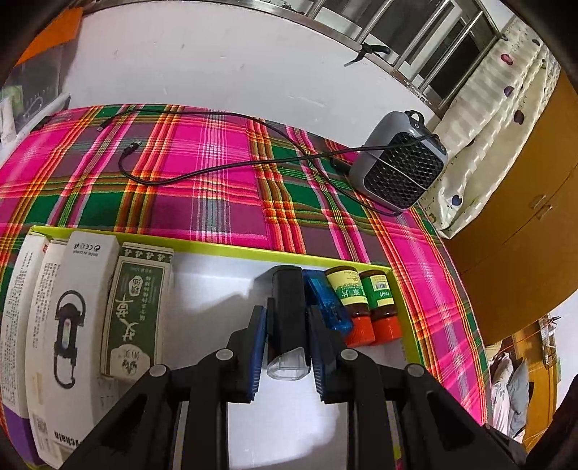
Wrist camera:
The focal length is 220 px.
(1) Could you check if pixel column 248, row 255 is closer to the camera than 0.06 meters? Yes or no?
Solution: No.
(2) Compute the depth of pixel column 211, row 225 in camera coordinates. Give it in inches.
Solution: About 7 inches.
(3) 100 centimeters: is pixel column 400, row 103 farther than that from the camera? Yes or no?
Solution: No.
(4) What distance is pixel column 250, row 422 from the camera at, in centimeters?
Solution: About 10 centimeters.
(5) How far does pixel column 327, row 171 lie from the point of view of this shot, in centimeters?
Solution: About 29 centimeters.
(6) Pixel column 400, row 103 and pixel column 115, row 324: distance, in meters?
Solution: About 0.76 meters.
